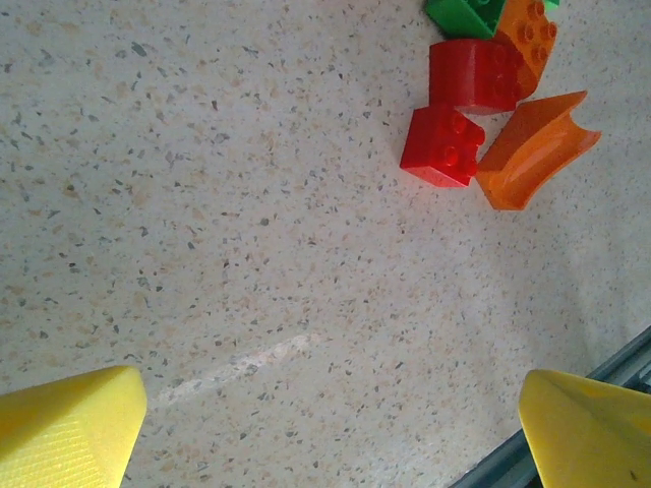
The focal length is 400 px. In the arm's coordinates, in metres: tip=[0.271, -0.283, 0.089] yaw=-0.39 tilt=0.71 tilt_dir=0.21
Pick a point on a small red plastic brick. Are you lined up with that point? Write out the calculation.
Small red plastic brick: at (444, 141)
Spot straight below the gripper: (220, 315)
Offset right in the picture ≈ 0.101 m
Offset up in the picture ≈ 0.073 m
Picture right, in the arm's axes = (cos(yaw), sin(yaw)) = (cos(-0.39), sin(-0.39)) = (0.925, -0.380)
Picture up, in the arm's axes = (-sin(yaw), cos(yaw)) = (0.380, 0.925)
Move = offset right · picture right + offset up · picture up = 0.101 · (0.925, -0.380) + 0.073 · (0.380, 0.925) = (0.121, 0.029) m
Target = tip + move = (0.271, -0.283) + (0.121, 0.029) = (0.392, -0.254) m
Length of the move = √(0.121² + 0.029²) = 0.124 m
Lined up (within 0.02 m)? 0.124 ≥ 0.02, so no
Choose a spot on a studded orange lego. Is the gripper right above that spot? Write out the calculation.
Studded orange lego: at (525, 27)
Spot straight below the gripper: (220, 315)
Offset right in the picture ≈ 0.157 m
Offset up in the picture ≈ 0.136 m
Picture right, in the arm's axes = (cos(yaw), sin(yaw)) = (cos(-0.39), sin(-0.39)) = (0.925, -0.380)
Picture up, in the arm's axes = (-sin(yaw), cos(yaw)) = (0.380, 0.925)
Move = offset right · picture right + offset up · picture up = 0.157 · (0.925, -0.380) + 0.136 · (0.380, 0.925) = (0.197, 0.066) m
Target = tip + move = (0.271, -0.283) + (0.197, 0.066) = (0.468, -0.217) m
Length of the move = √(0.197² + 0.066²) = 0.208 m
Lined up (within 0.02 m)? 0.208 ≥ 0.02, so no
